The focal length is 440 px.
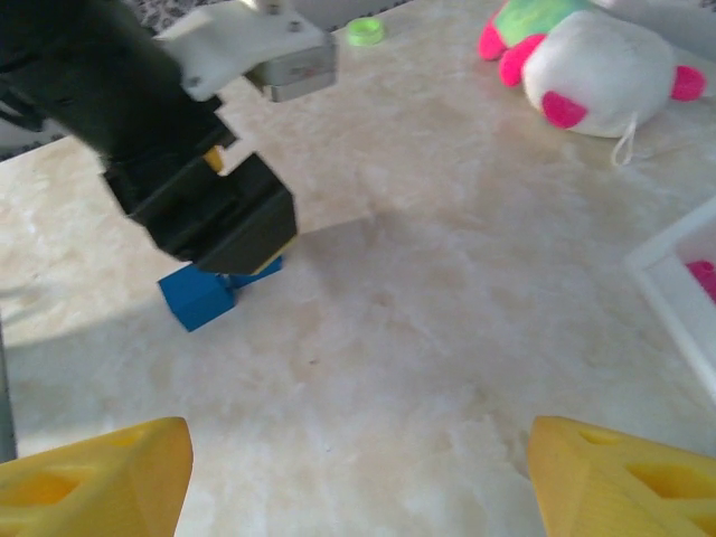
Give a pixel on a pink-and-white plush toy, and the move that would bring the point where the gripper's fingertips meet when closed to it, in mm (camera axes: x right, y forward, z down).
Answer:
(599, 73), offset (192, 254, -195)

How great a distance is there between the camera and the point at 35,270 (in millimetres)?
372

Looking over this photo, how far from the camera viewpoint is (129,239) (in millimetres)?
383

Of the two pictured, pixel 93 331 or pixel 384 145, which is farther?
pixel 384 145

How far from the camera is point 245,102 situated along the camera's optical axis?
0.484 m

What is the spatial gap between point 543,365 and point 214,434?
0.719 ft

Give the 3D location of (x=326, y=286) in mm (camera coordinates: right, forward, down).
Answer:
(-25, 339, 11)

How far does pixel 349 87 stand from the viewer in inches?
18.99

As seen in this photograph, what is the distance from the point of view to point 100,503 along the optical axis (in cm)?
6.2

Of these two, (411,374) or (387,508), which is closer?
(387,508)

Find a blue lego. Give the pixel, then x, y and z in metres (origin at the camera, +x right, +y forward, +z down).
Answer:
[196,300], at (-0.112, 0.305, 0.019)

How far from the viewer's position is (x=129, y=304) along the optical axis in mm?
344

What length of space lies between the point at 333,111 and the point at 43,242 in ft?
0.991

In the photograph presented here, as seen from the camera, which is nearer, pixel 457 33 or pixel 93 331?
pixel 93 331

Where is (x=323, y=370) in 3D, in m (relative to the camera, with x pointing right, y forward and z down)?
(-0.023, 0.300, 0.067)

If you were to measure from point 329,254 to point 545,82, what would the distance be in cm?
23.4

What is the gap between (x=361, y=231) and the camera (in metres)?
0.367

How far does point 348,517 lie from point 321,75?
24.1 centimetres

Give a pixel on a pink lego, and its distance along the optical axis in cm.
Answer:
[704,279], 29.0 cm

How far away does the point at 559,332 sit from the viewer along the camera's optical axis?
0.301m
